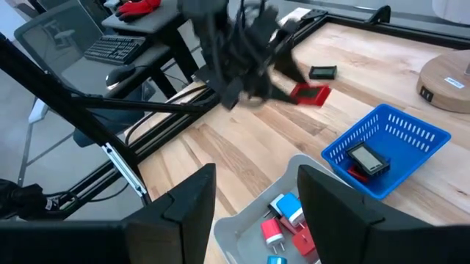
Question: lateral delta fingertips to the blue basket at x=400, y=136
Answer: About 11.2 inches right.

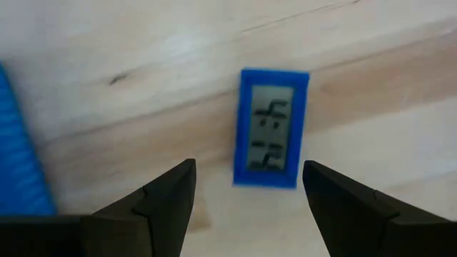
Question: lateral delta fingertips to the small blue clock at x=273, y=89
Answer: About 0.5 inches right.

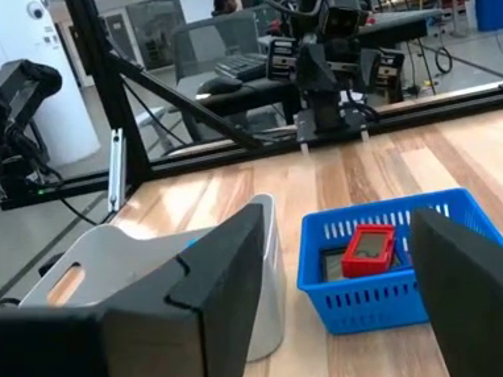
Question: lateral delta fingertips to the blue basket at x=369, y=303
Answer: About 1.6 inches right.

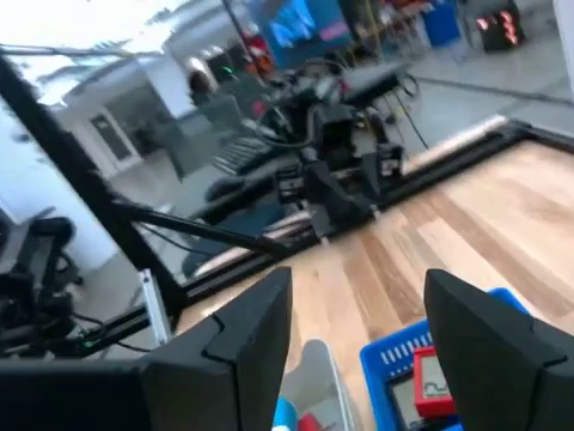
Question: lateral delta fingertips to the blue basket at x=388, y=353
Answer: About 2.1 inches right.

